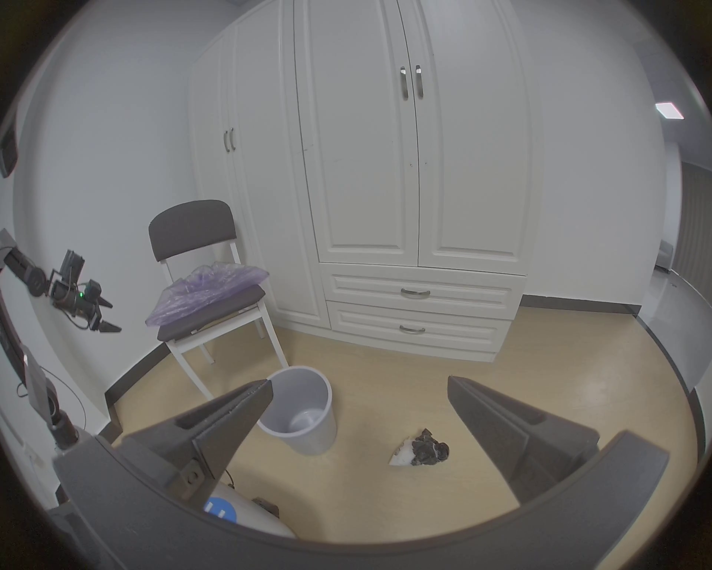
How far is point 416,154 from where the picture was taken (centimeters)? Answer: roughly 49.6 cm
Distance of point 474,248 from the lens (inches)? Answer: roughly 22.2 in
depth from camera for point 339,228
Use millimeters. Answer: roughly 698 mm
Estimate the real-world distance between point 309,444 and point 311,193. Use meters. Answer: roughly 0.812 m
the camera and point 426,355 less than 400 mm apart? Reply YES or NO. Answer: NO
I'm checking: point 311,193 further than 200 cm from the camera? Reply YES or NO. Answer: NO
